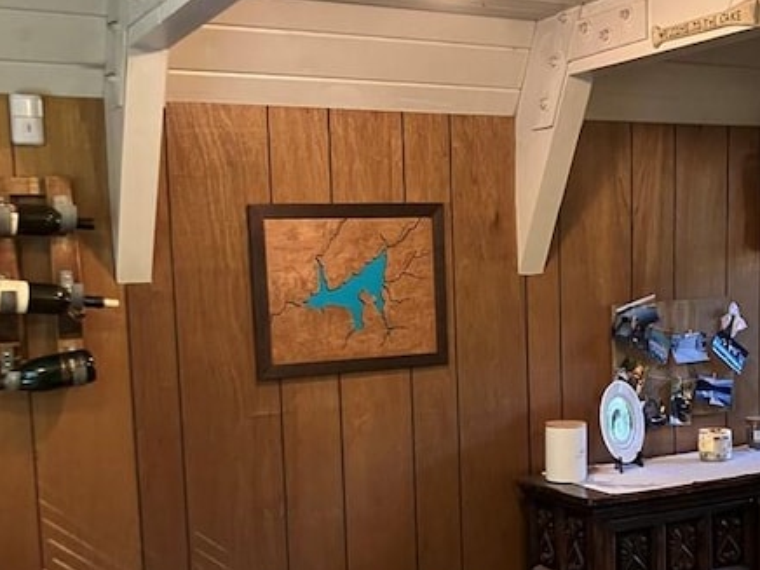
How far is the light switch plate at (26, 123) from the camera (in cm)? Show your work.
Edge pixels: (25, 93), (28, 147)
Real span: about 13.2 cm
Span in the image = sqrt((28 - 25)^2 + (147 - 93)^2) = 54 px
Focal length: about 1200 px
Depth = focal length * real span / span in the image = 1200 * 13.2 / 54 = 293.3 cm
